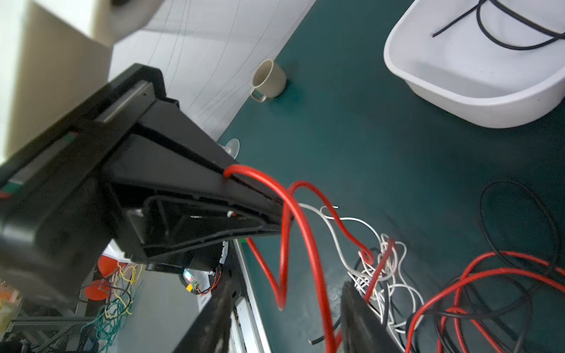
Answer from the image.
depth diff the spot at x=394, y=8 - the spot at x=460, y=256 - 15.1 centimeters.
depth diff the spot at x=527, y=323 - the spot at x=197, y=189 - 7.1 centimeters.
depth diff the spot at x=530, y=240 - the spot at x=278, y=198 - 6.7 centimeters.
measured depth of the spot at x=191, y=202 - 10.5 centimeters.
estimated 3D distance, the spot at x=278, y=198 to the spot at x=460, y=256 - 19.3 centimeters.
